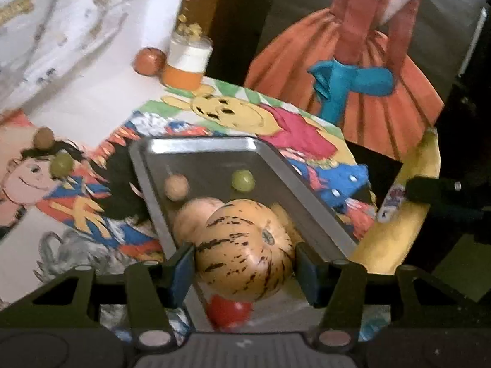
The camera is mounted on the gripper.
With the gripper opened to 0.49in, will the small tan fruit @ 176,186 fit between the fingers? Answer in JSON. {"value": false}
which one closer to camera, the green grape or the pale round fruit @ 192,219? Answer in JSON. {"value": "pale round fruit"}
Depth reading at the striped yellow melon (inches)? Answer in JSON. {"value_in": 4.8}
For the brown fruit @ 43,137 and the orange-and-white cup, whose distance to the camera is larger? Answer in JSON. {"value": "orange-and-white cup"}
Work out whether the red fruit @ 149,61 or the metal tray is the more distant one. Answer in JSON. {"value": "red fruit"}
